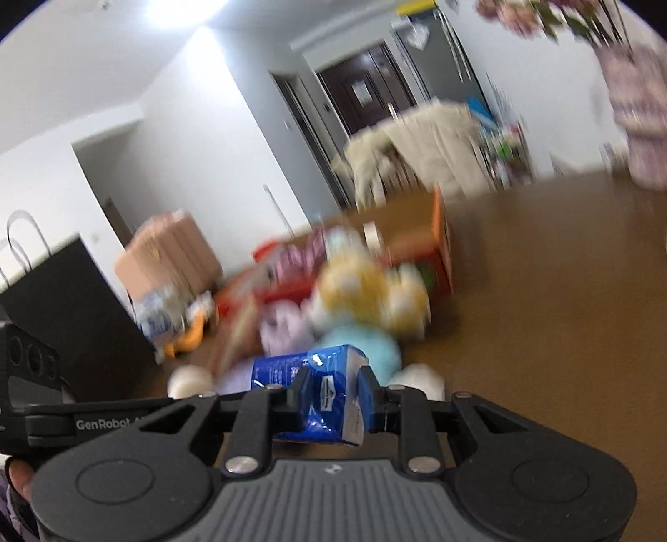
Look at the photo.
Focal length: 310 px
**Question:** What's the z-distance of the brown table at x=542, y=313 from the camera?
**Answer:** around 0.2 m

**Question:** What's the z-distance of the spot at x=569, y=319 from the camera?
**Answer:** around 0.2 m

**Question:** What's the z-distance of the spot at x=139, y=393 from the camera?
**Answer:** around 0.5 m

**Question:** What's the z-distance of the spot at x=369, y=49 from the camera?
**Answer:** around 3.4 m

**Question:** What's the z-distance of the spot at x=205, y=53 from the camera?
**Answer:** around 2.1 m

